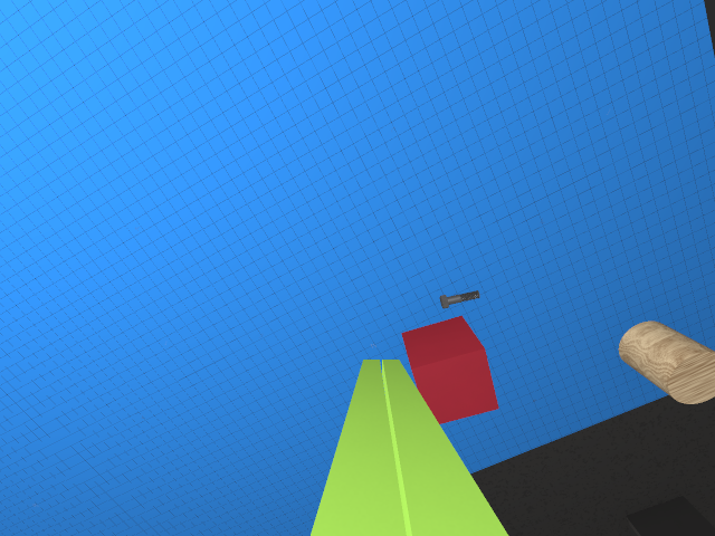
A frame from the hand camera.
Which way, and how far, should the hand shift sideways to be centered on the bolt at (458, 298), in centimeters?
right: 6.5 cm
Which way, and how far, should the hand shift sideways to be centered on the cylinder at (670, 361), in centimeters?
right: 19.8 cm
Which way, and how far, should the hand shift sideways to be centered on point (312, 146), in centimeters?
left: 3.6 cm
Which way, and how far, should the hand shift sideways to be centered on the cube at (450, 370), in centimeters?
right: 5.1 cm
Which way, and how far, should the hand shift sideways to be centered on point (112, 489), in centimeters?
left: 22.6 cm
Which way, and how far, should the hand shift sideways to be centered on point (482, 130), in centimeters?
right: 7.2 cm
